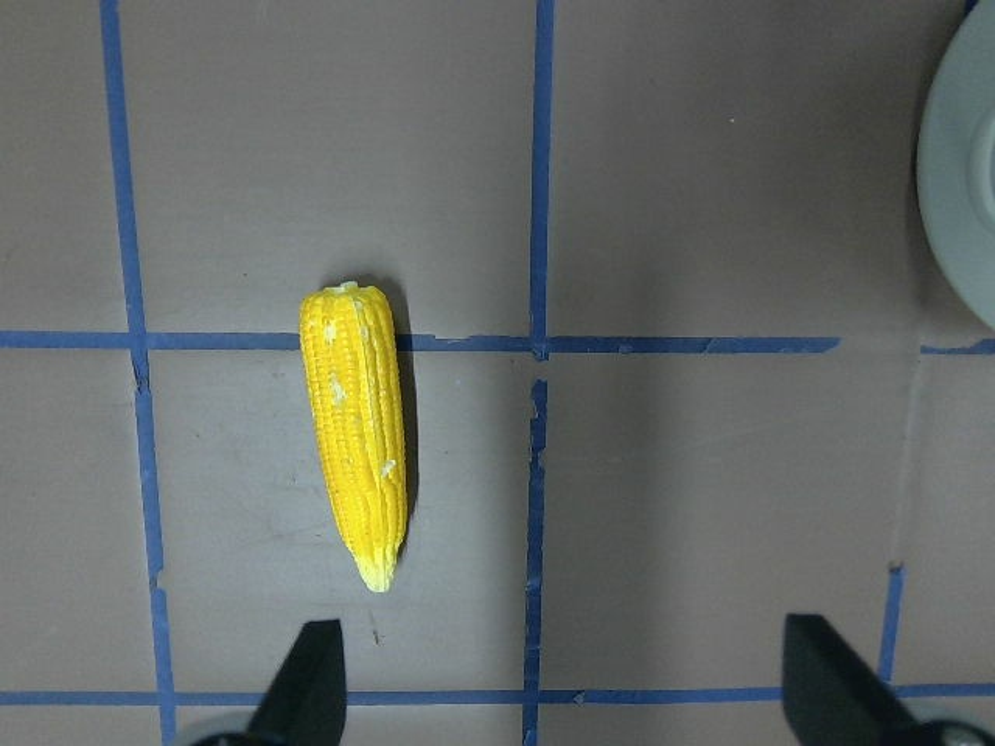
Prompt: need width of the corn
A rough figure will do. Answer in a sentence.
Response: The estimated width of the corn is 5 cm.

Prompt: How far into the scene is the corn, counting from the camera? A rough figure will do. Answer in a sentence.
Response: Looking through the camera, the corn is about 38 cm away.

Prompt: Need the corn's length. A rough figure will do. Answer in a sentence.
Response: In the real world, the longest dimension of the corn is about 18 cm.

